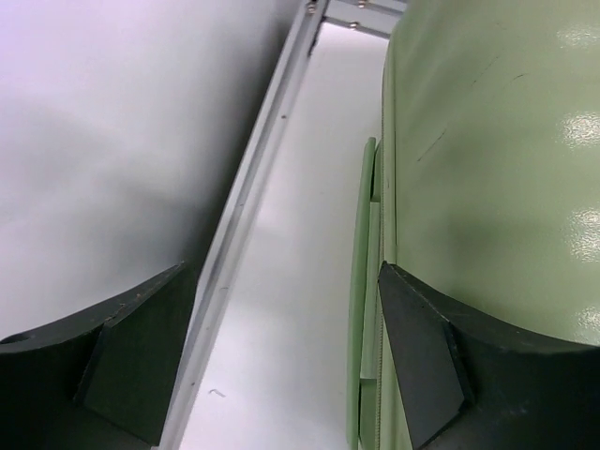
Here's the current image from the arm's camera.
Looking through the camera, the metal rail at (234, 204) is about 37.8 cm away.
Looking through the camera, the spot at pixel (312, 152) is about 36.4 cm away.
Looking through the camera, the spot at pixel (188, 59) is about 29.5 cm away.
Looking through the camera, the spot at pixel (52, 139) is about 19.6 cm away.
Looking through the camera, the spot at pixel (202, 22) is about 29.6 cm away.
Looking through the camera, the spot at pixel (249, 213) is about 36.4 cm away.
